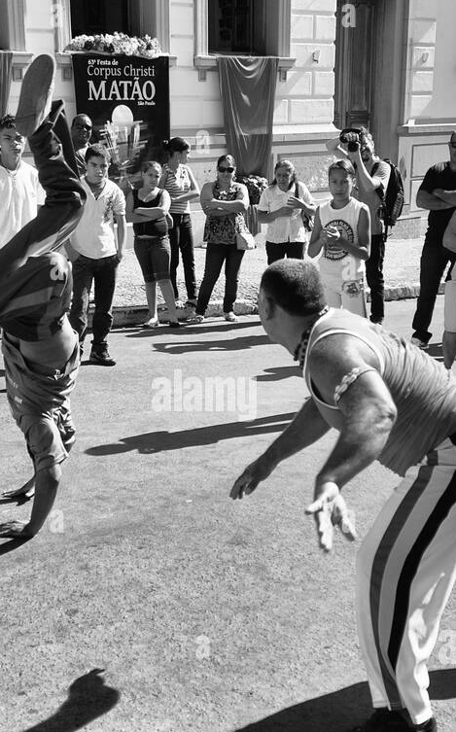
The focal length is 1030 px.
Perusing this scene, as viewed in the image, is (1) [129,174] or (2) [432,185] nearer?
(2) [432,185]

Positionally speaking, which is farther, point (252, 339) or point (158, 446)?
point (252, 339)

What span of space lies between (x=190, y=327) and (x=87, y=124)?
255 centimetres

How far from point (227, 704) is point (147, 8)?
1366 cm

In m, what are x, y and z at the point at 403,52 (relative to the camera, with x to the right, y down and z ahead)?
(3.27, -5.82, 19.79)

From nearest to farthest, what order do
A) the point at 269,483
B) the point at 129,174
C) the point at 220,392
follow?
the point at 269,483 → the point at 220,392 → the point at 129,174

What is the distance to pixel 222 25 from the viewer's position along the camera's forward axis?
17.4 meters

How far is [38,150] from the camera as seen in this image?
5.46 meters

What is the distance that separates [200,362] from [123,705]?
623 cm

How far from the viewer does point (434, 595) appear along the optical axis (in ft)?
12.4

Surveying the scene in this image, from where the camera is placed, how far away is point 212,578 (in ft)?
17.4

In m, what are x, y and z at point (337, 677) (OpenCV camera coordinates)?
(0.48, 1.35, 4.41)

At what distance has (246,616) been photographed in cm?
490

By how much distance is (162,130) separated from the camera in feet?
52.6

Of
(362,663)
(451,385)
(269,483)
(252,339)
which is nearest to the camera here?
(451,385)

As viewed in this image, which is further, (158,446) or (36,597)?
(158,446)

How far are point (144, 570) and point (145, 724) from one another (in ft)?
4.69

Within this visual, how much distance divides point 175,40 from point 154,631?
12996mm

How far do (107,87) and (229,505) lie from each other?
1021 cm

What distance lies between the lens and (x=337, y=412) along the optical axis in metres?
3.56

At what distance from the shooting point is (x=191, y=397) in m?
8.92

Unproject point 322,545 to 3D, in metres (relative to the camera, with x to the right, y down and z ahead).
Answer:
(0.27, 0.52, 2.95)

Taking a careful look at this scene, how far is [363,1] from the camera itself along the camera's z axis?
64.5 ft
